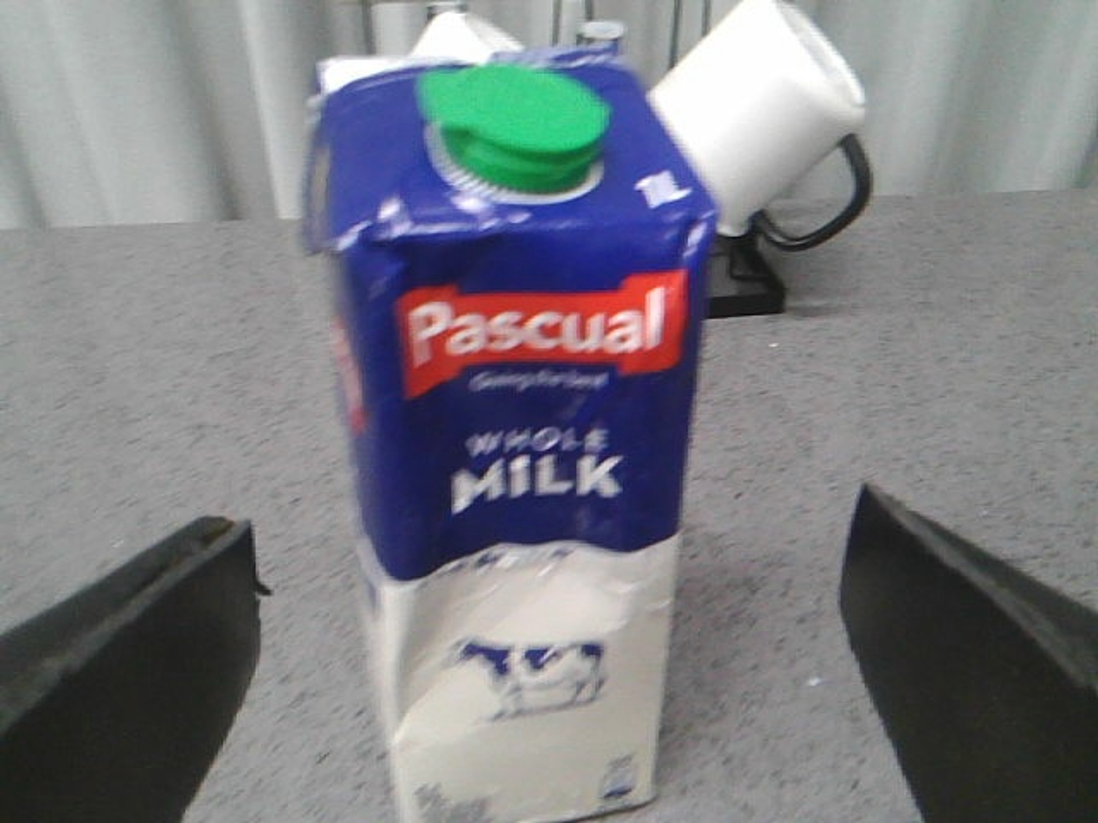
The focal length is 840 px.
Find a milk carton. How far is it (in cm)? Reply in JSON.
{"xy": [512, 222], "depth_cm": 14.6}
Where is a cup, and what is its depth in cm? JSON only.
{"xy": [764, 98], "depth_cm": 39.0}
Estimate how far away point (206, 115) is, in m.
0.592
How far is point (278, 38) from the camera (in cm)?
55.1
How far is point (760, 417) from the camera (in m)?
0.411
